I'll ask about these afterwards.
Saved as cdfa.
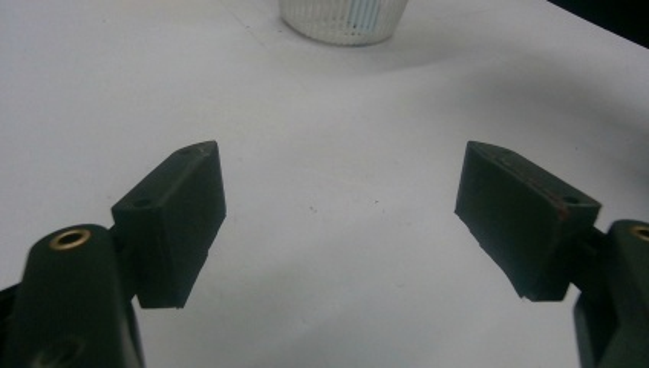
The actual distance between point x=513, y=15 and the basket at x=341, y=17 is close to 33.0 cm.
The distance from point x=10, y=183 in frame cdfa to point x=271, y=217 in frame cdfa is 12.7 cm.
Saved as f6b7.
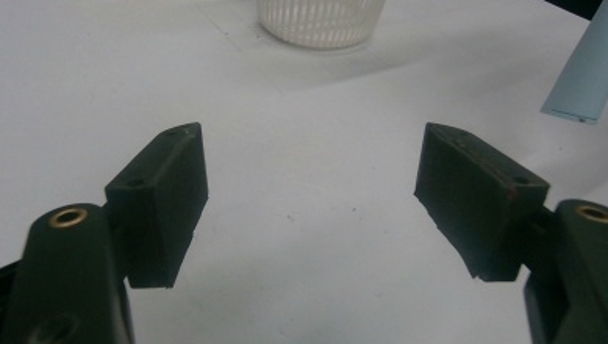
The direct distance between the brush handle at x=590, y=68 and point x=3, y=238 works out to 33.2 cm.
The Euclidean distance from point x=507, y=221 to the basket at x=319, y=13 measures 26.9 cm.
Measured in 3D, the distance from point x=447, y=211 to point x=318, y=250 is 10.1 cm.
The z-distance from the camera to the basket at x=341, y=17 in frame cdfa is 29.2 cm.
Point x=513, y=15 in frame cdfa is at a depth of 47.5 cm.
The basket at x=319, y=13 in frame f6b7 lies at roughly 29.5 cm from the camera.
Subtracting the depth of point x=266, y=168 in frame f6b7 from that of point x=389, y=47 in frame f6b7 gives 13.8 cm.
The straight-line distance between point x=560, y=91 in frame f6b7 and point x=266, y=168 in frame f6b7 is 19.2 cm.
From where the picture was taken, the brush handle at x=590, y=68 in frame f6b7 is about 20.6 cm away.
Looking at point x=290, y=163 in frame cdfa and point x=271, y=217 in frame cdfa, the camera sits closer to point x=271, y=217 in frame cdfa.
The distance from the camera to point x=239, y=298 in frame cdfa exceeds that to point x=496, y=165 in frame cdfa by 5.8 cm.
